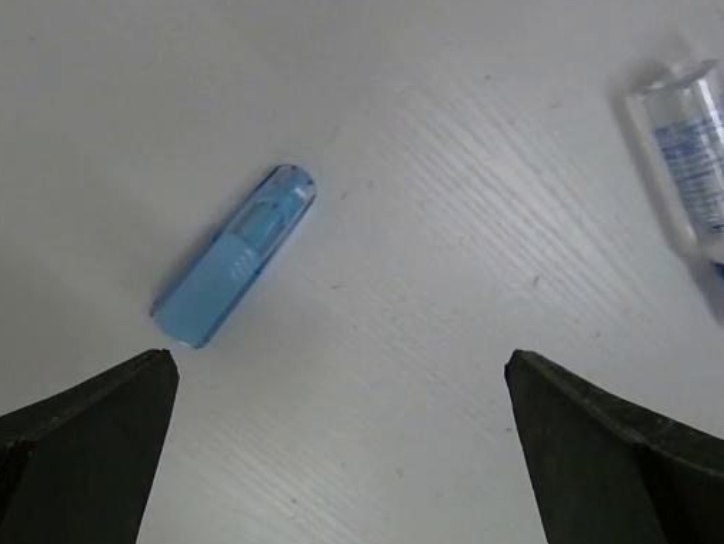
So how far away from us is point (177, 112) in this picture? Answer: ~22.1cm
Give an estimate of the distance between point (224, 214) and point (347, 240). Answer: ~5.2cm
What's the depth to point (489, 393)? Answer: ~26.3cm
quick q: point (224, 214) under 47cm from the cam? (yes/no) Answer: yes
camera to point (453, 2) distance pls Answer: ~23.5cm
